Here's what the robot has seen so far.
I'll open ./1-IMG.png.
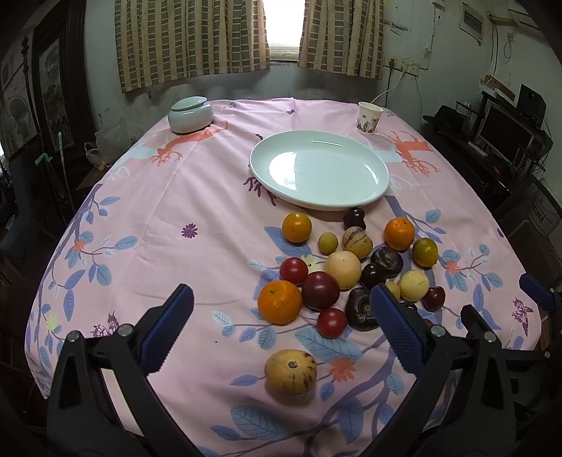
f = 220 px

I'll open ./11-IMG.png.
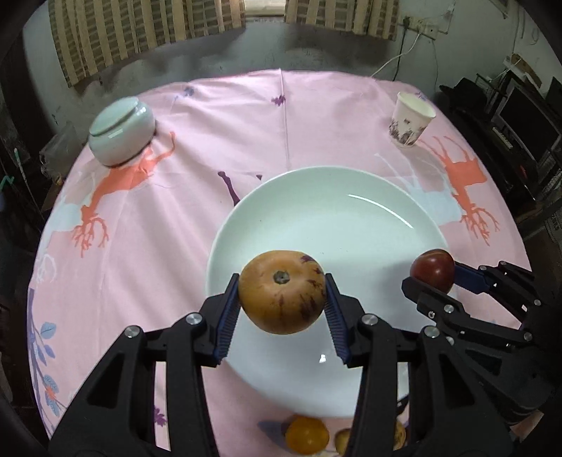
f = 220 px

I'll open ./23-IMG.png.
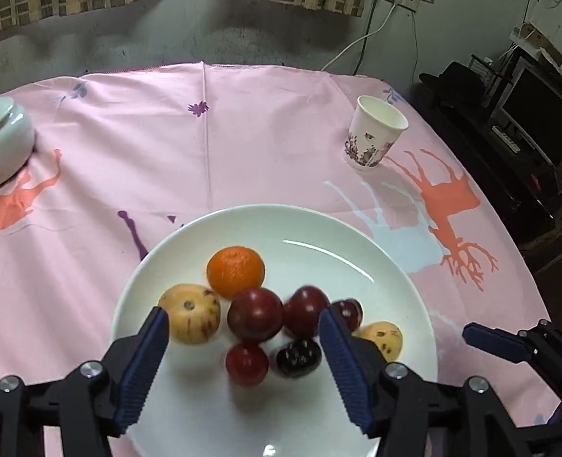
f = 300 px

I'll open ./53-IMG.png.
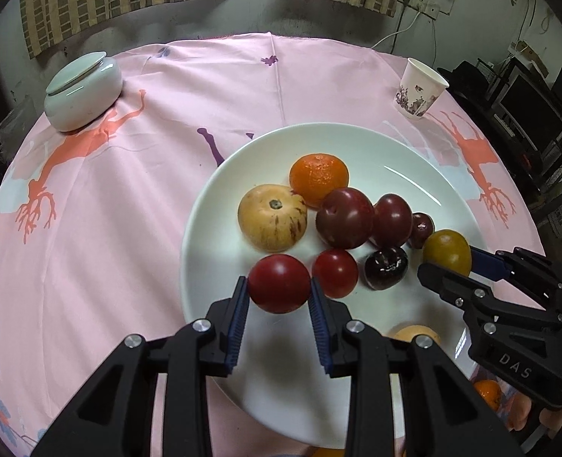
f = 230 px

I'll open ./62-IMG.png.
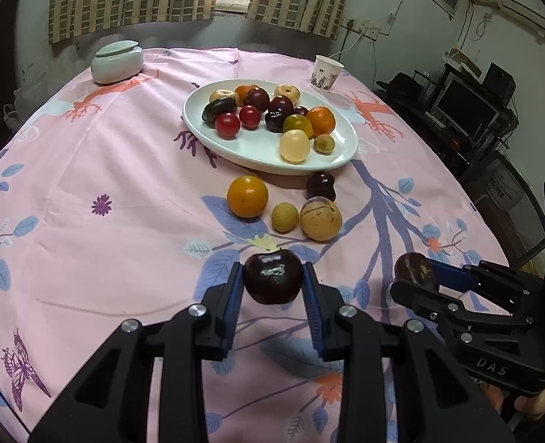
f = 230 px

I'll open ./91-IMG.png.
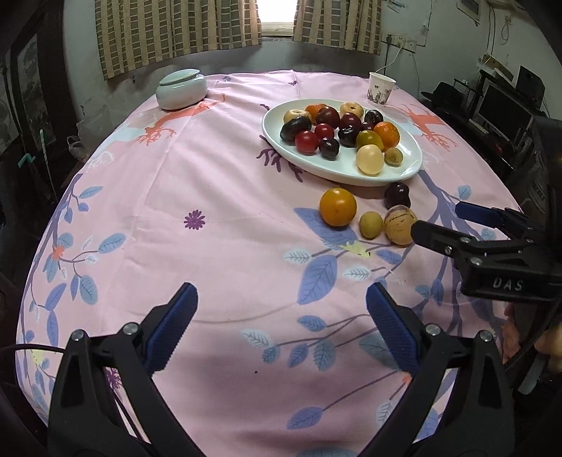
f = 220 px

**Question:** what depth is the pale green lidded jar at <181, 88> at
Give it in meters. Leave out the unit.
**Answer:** 0.401

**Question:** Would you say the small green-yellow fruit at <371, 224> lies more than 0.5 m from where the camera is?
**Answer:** no

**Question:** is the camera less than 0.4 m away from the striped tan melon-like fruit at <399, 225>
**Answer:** yes

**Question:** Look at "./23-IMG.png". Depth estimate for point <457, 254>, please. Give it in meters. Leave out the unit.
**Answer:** 0.325

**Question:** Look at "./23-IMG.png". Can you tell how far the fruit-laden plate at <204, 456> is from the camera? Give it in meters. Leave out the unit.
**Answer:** 0.156

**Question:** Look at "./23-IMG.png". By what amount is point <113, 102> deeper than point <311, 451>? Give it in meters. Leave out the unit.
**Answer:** 0.195

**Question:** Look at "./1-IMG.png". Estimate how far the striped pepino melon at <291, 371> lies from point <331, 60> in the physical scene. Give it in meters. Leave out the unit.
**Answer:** 1.184

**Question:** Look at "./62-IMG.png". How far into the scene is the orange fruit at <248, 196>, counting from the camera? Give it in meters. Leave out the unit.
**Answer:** 0.198

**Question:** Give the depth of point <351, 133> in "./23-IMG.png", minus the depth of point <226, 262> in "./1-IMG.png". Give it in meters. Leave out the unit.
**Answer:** 0.109

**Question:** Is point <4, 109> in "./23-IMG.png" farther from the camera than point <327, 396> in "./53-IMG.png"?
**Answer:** yes

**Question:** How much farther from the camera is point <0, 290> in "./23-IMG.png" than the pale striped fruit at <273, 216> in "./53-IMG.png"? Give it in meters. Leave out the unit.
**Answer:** 0.041

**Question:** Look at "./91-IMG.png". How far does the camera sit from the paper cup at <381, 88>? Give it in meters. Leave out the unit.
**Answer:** 0.417

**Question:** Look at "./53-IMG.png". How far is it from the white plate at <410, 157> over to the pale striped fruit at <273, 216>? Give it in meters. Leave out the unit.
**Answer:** 0.160

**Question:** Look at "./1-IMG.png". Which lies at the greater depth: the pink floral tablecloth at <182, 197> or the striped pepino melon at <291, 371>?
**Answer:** pink floral tablecloth

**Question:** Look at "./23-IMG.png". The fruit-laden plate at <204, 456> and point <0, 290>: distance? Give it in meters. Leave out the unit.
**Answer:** 0.234

